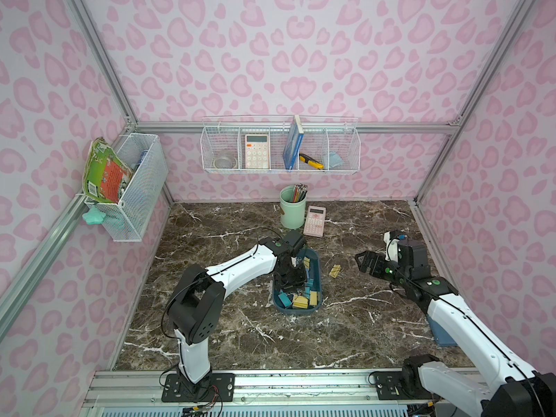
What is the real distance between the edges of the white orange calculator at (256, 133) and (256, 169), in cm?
12.8
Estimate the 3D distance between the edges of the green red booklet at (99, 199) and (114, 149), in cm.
16.4
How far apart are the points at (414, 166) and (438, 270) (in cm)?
45.1
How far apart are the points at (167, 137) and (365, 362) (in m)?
1.064
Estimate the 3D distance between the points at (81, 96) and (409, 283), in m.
1.010
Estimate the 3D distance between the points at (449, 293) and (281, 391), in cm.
52.4
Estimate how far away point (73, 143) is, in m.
0.716
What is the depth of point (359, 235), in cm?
110.3
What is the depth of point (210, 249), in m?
1.064
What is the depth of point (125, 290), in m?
0.940
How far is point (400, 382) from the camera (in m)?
0.747
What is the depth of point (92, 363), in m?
0.765
